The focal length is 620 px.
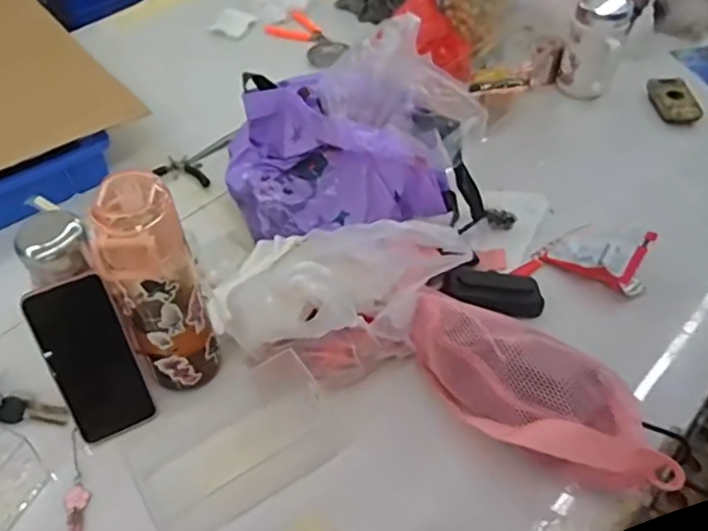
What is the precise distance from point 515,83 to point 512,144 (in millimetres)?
139

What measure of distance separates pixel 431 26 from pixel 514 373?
0.59m

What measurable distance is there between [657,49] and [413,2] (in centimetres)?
42.8

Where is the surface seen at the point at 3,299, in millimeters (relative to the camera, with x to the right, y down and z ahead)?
(-365, 36, 625)

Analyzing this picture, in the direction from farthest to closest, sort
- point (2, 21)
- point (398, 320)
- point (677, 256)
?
1. point (2, 21)
2. point (677, 256)
3. point (398, 320)

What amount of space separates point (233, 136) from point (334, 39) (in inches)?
13.99

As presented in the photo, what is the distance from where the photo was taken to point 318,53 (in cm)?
108.3

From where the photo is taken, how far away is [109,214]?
1.546 ft

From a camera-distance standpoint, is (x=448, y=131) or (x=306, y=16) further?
(x=306, y=16)

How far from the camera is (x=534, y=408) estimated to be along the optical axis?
56.9 centimetres

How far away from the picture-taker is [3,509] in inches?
21.45

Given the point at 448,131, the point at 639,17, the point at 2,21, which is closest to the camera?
the point at 448,131

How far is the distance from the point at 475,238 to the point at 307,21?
24.03 inches

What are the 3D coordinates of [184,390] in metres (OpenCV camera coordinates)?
(-0.173, 0.128, 0.627)

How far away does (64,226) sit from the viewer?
558mm

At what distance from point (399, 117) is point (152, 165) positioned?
37.2cm

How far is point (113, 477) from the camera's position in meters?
0.56

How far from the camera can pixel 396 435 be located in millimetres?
605

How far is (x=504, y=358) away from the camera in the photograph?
1.928 feet

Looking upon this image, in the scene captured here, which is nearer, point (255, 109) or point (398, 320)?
point (398, 320)

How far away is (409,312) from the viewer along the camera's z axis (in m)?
0.59

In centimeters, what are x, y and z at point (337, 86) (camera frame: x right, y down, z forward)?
(-2.0, -20.9, 72.4)

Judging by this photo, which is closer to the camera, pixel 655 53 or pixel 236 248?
pixel 236 248
